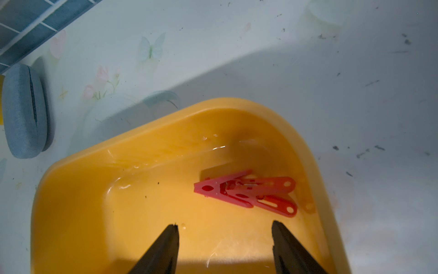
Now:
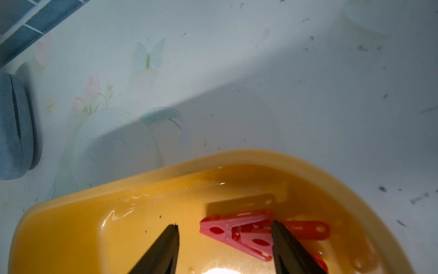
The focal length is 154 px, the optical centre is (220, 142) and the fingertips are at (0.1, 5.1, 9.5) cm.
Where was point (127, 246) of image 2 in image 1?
[129, 210]
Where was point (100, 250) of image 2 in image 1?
[106, 215]
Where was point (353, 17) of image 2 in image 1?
[316, 13]
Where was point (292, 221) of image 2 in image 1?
[266, 178]
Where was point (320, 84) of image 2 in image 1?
[289, 66]
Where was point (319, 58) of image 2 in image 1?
[289, 46]
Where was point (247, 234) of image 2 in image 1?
[232, 190]
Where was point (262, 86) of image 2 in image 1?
[244, 69]
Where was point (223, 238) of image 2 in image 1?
[213, 193]
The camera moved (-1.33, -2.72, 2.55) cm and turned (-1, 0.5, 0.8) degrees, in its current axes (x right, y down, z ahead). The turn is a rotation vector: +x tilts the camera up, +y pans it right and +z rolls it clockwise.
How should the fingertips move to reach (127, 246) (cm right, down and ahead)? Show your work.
Match in image 1: (129, 210)
Lens distortion: small
With the camera's turn undone = (129, 210) rotated by (1, -0.5, -0.8) degrees = (129, 208)
Disparity in y = 208 - 246 = -38 px
Pixels from centre = 208 - 142 = 66 px
Depth = (focal length * move down - pixels from centre * move ahead) / disparity = (154 * (-2.72) - 66 * 2.55) / (-38) = (-418.88 - 168.3) / (-38) = -587.18 / (-38) = 15.5 cm
Right of the camera: about -9.5 cm
Down from the camera: about 9.8 cm
Offset = (right, down, depth) - fingertips = (-9.5, 9.8, 15.5) - (0.1, 5.1, 9.5) = (-9.6, 4.7, 6.0) cm
Is that point where the fingertips would close? no
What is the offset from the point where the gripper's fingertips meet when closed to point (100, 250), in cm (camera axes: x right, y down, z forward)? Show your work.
Match in image 1: (106, 215)
Lens distortion: small
With the camera's turn undone = (106, 215) rotated by (1, -0.5, -0.8) degrees = (106, 214)
Disparity in y = 214 - 250 = -36 px
Pixels from centre = 214 - 142 = 72 px
Depth = (focal length * move down - pixels from centre * move ahead) / disparity = (154 * (-2.72) - 72 * 2.55) / (-36) = (-418.88 - 183.6) / (-36) = -602.48 / (-36) = 16.7 cm
Right of the camera: about -13.1 cm
Down from the camera: about 10.9 cm
Offset = (right, down, depth) - fingertips = (-13.1, 10.9, 16.7) - (0.1, 5.1, 9.5) = (-13.2, 5.8, 7.2) cm
Is that point where the fingertips would close? no
